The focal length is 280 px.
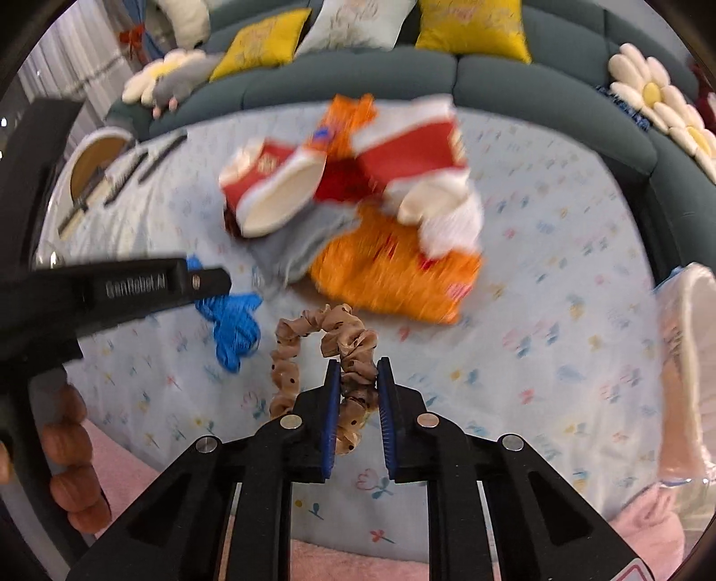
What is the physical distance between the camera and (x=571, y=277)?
0.598 feet

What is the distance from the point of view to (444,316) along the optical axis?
170 mm

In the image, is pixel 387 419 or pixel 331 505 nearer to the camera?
pixel 387 419

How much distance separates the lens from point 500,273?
0.637ft

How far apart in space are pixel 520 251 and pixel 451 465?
0.197m

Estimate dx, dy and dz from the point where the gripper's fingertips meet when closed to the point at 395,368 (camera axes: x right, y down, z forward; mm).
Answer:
(22, 7, 44)

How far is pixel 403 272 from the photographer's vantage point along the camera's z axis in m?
0.177

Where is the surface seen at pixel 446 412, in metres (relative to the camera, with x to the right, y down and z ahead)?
(0.053, 0.069, 0.156)

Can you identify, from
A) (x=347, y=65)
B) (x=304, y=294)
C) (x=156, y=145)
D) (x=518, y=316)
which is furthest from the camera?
(x=347, y=65)

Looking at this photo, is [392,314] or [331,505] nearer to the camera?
[331,505]

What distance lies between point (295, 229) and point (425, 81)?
675 millimetres

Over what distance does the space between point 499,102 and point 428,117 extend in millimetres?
603

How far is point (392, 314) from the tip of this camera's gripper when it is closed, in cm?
7.0

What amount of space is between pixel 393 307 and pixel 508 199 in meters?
0.168

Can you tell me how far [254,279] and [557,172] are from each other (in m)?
0.351

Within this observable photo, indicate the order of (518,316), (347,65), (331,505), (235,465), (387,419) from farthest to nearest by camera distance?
(347,65), (518,316), (331,505), (387,419), (235,465)

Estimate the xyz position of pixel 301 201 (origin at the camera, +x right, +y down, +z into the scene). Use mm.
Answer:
(-50, -84, 222)

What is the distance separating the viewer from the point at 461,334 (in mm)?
177

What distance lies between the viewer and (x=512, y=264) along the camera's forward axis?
0.644 ft

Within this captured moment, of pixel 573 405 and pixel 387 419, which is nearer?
pixel 387 419

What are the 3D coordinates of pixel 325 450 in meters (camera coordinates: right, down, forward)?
(-0.010, 0.041, 0.068)

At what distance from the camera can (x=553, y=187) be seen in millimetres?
231

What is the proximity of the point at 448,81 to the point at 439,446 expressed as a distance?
82.8 centimetres

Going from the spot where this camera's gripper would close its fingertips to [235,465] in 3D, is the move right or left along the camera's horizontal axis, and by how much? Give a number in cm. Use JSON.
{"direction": "left", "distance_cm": 3.6}

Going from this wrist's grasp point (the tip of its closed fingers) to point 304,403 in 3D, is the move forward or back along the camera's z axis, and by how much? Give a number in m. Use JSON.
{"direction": "back", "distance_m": 0.040}

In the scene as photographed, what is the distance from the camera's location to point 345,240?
199 millimetres

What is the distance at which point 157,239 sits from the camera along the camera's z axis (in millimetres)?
276
